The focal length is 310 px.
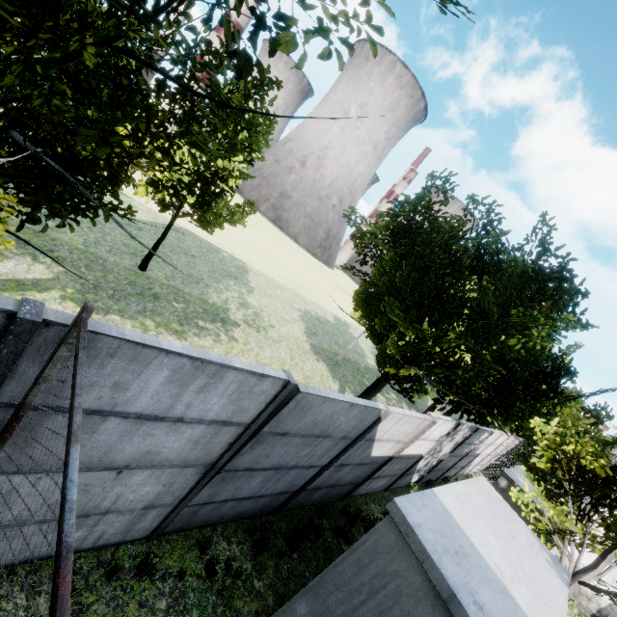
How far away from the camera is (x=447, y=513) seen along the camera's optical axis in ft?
16.2

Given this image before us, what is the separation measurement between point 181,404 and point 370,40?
175 inches

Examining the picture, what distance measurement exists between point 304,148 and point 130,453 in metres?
77.9

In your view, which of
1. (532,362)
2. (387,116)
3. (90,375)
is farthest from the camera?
(387,116)

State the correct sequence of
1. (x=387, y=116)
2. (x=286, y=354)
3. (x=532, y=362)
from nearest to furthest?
1. (x=532, y=362)
2. (x=286, y=354)
3. (x=387, y=116)

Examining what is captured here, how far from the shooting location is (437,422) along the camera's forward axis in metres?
8.33

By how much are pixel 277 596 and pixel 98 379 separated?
5694mm

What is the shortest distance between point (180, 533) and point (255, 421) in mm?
3015

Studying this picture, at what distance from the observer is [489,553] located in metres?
4.80

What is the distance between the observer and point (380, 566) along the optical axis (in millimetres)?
4086

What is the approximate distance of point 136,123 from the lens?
4.88 meters

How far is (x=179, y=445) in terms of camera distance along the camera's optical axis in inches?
157

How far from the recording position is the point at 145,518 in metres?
4.63

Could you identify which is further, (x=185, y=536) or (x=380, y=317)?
(x=380, y=317)

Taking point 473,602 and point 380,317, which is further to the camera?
point 380,317

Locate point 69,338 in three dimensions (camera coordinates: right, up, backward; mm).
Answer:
(-1773, -226, -2293)

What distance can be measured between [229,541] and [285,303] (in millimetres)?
17614

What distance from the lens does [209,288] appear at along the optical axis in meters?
15.2

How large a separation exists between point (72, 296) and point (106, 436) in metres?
6.77

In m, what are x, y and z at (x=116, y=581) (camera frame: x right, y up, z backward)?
(-2.73, -3.88, -4.38)

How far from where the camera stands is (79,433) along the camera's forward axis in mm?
1586

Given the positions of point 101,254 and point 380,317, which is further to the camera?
point 101,254

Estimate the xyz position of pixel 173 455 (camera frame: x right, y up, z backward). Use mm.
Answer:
(-1770, -1921, -4031)
